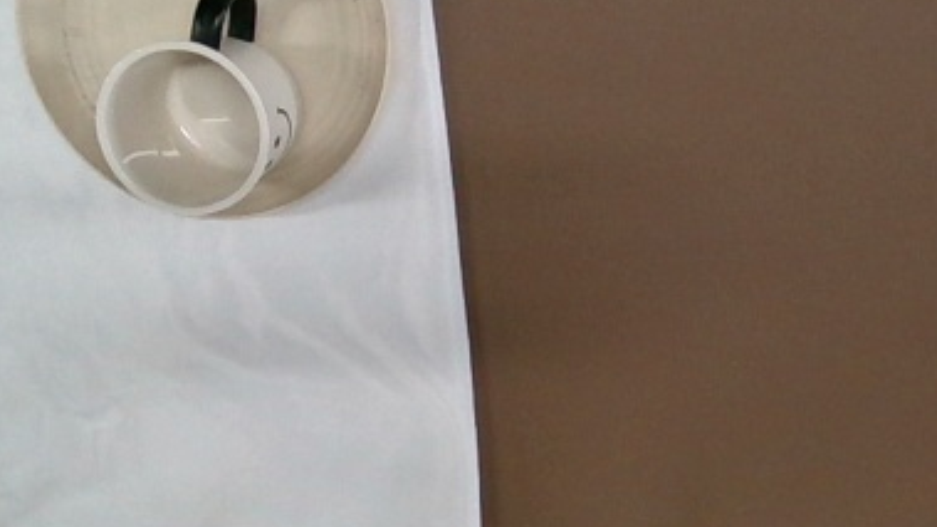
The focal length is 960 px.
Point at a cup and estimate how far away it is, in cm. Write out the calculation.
Location: (199, 117)
Edges: (119, 181), (271, 54)
Size in the image = √((271 − 119)² + (181 − 54)²) = 198 px
Real size ≈ 11.2 cm
Depth = focal length × real size ÷ size in the image = 960 × 11.2 ÷ 198 = 54.3 cm
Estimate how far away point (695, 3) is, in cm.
58.6
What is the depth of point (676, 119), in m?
0.607
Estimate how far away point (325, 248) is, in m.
0.634
